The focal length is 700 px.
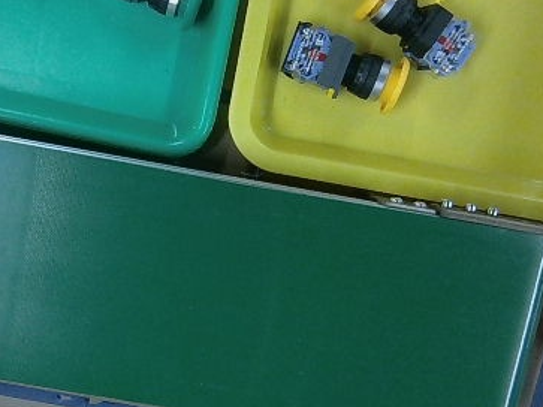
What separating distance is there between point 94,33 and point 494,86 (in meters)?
0.274

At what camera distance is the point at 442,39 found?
0.454 meters

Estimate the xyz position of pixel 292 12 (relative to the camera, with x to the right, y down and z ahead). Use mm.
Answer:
(14, -128, 473)

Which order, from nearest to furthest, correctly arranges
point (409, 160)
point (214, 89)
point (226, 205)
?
point (226, 205) < point (214, 89) < point (409, 160)

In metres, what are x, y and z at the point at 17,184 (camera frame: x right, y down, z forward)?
(-0.153, -0.011, 0.408)

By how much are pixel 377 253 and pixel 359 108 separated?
11.1 cm

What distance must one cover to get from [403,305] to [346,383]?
0.061m

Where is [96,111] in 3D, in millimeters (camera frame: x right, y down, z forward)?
(-119, -63, 468)

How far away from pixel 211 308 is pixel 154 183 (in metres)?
0.085

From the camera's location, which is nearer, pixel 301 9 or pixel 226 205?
pixel 226 205

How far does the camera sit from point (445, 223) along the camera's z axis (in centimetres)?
43.2

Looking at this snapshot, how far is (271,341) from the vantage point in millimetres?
434

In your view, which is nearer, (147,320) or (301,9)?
(147,320)

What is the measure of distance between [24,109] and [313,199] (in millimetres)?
200

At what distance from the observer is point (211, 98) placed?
17.90 inches

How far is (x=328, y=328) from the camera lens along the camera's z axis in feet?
1.429

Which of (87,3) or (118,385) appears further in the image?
(87,3)

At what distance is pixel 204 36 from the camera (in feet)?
1.521

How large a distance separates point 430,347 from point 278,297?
101mm

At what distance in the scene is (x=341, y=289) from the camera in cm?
43.3

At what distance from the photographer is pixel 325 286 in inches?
16.99

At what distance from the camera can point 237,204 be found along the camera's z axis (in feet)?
1.373

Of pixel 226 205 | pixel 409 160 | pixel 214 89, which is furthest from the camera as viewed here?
pixel 409 160
